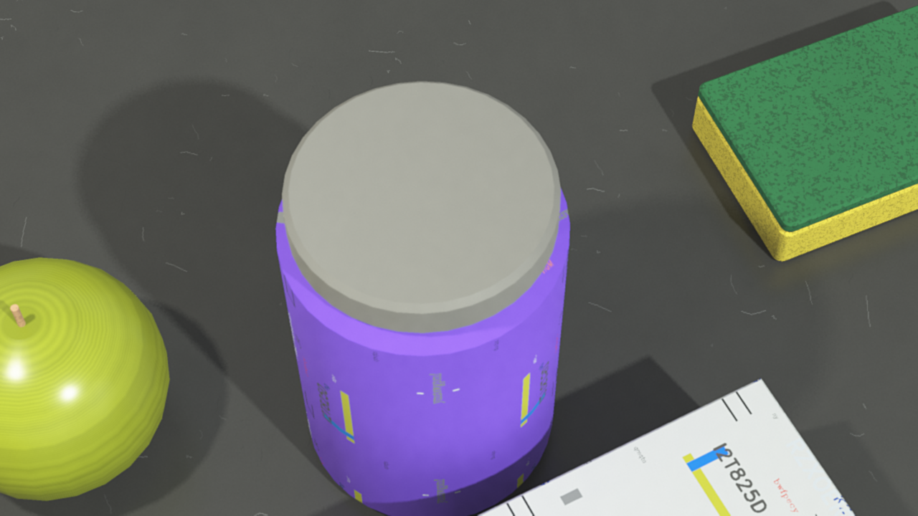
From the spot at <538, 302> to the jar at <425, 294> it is 3.8cm.
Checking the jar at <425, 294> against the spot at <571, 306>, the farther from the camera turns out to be the spot at <571, 306>.
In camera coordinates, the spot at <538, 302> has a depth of 49.4cm.
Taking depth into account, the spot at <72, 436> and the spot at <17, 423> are 1.8cm apart.
